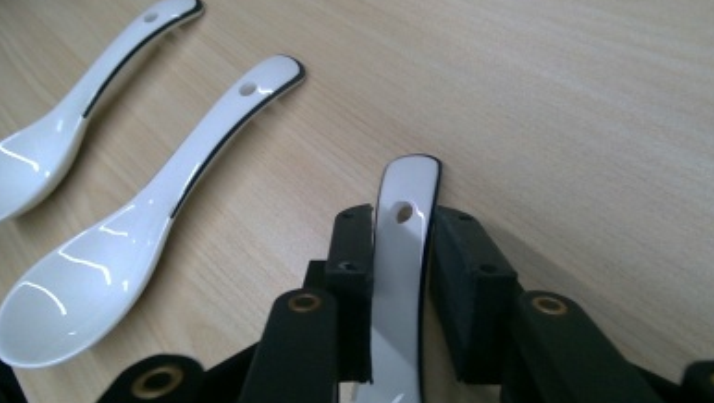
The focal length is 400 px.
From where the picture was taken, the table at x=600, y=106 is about 4.2 inches away.
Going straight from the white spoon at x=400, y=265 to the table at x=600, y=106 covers 2.8 inches.
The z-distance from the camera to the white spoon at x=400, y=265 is 3.7 inches.
